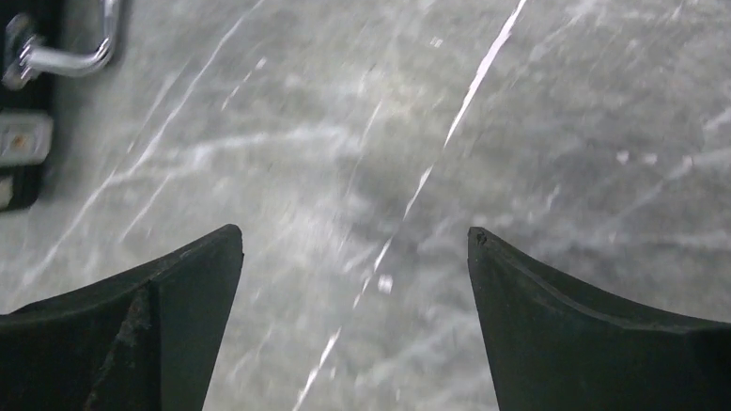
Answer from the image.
In the photo, the small metal latch at [5, 135] is found to the left of the gripper.
Straight-line range from the fingertips to the curved chrome handle at [33, 58]: 19.4 cm.
Only counting the approach direction, the small metal latch at [5, 135] is forward of the fingertip plane by 7.5 cm.
